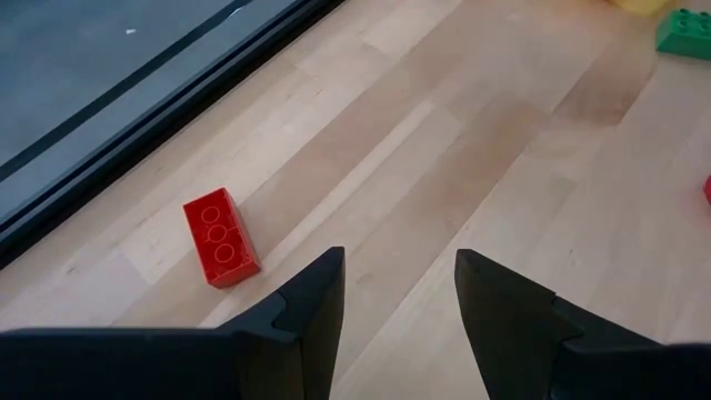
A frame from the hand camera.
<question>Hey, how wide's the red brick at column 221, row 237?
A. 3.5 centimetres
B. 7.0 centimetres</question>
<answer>A</answer>
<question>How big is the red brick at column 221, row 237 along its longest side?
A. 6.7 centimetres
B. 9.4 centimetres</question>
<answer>A</answer>
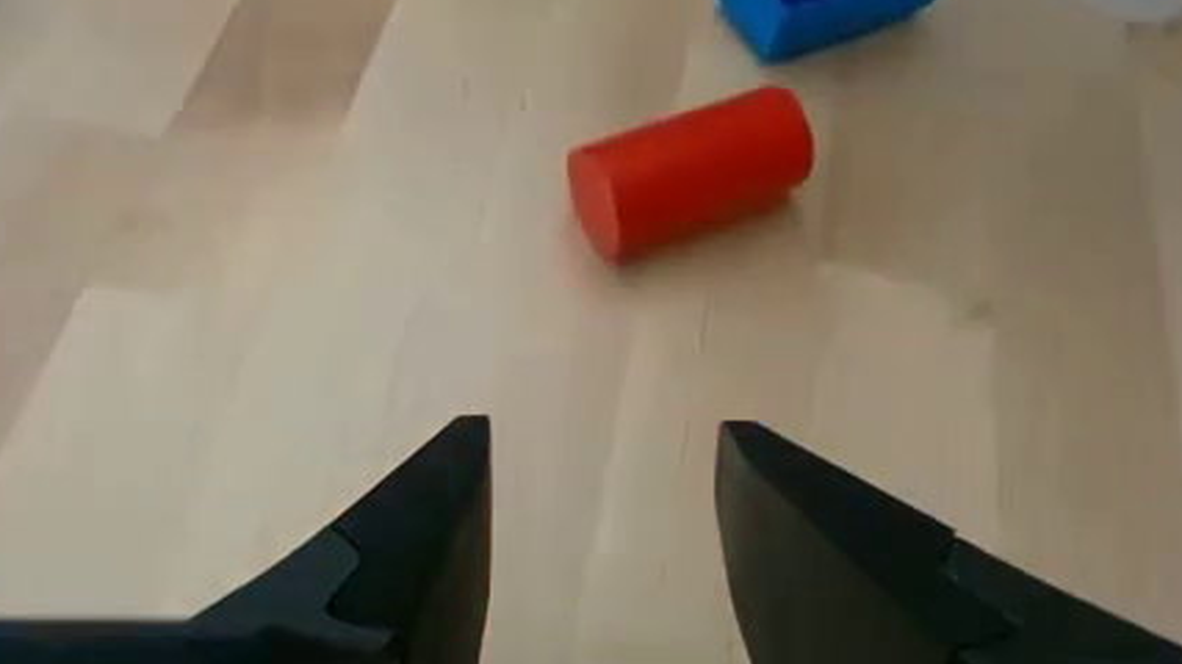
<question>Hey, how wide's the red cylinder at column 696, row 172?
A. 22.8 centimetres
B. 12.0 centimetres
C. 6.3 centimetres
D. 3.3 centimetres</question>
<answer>D</answer>
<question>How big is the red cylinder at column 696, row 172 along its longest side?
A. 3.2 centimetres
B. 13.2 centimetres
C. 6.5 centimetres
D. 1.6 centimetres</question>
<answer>C</answer>
